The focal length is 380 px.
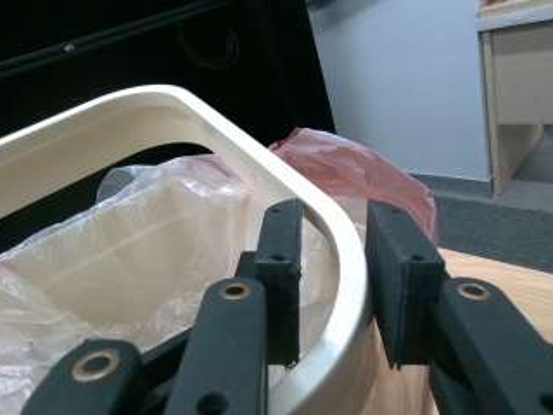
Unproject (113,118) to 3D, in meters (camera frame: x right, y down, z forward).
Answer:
(-0.094, -0.052, 0.224)

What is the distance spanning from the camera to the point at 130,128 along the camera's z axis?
0.756 ft

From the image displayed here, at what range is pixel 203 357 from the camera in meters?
0.06

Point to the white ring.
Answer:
[196,130]

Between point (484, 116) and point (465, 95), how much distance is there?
4.19 inches

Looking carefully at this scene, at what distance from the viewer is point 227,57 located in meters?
1.55

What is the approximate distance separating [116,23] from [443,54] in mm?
1143

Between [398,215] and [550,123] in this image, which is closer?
[398,215]

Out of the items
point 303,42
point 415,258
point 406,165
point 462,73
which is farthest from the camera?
point 406,165

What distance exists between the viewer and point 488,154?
1441 millimetres

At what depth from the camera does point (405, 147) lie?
1697mm

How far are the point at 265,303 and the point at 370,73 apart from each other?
1698 mm

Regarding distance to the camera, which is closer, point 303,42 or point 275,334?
point 275,334

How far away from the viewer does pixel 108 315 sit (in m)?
0.23

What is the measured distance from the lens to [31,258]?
20.7 cm

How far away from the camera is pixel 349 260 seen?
9.1cm

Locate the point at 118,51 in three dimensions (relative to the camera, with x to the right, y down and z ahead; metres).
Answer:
(-0.528, -0.525, 1.290)

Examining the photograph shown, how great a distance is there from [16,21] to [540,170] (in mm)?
1964
